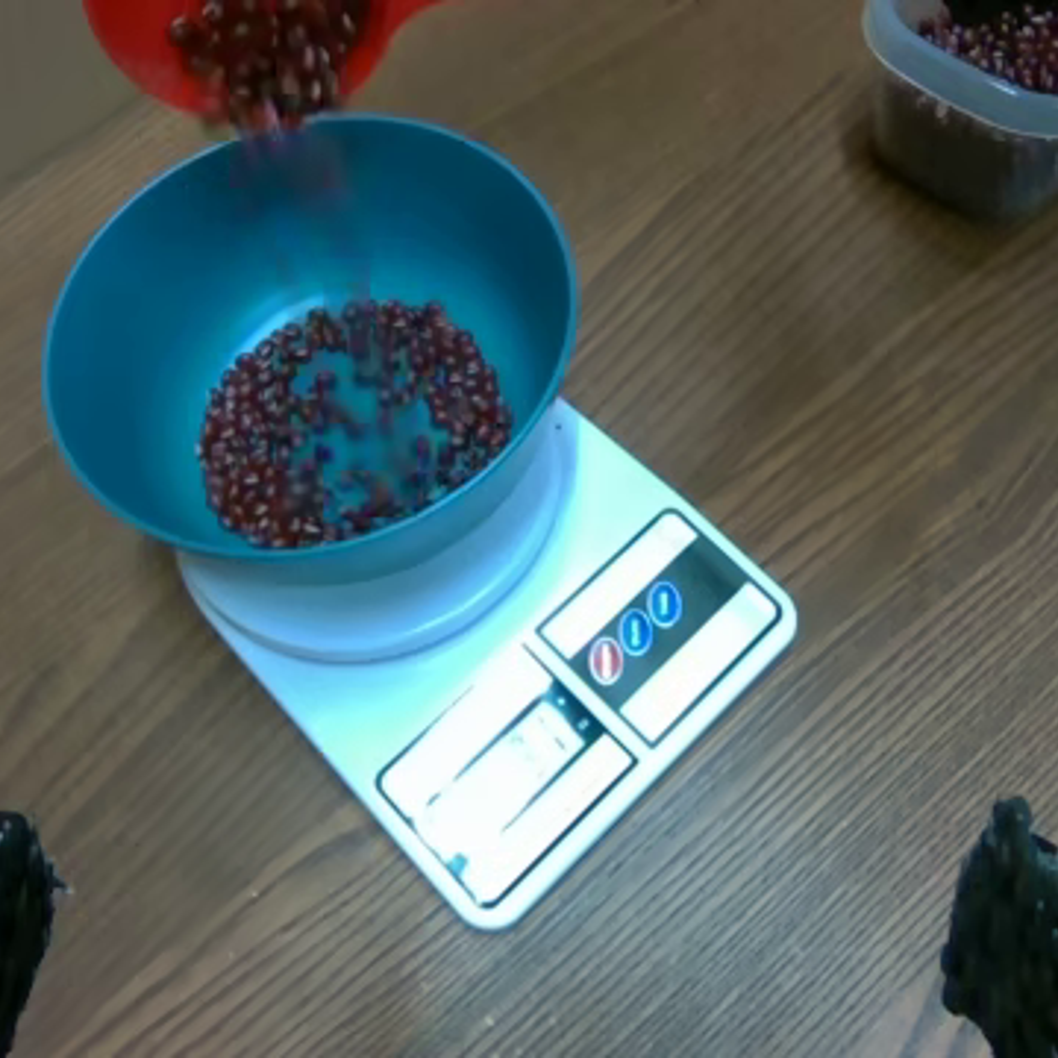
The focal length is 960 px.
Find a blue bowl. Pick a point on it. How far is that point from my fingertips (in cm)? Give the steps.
Where the fingertips would meet: pixel (505, 868), depth ≈ 9.5 cm
Blue bowl: pixel (377, 207), depth ≈ 35.3 cm
Ahead = object depth - fingertip depth = 35.3 - 9.5 = 25.8 cm
Right of the fingertips ≈ -5.0 cm
Down from the fingertips ≈ -15.3 cm
Straight-line distance = √(ahead² + right² + down²) = √(25.8² + (-5.0)² + (-15.3)²) = 30.4 cm
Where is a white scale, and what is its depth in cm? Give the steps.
Position in the image: (501, 680)
Edge pixels: (329, 759), (630, 458)
Size in pixels = √((630 - 329)² + (759 - 458)²) = 426 px
Real size ≈ 15.0 cm
Distance = focal length · real size / size in pixels = 960 · 15.0 / 426 = 33.8 cm
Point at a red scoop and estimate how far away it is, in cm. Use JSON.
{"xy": [180, 89], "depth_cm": 21.9}
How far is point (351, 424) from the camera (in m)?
0.34
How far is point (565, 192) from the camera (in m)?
0.45
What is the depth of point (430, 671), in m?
0.32
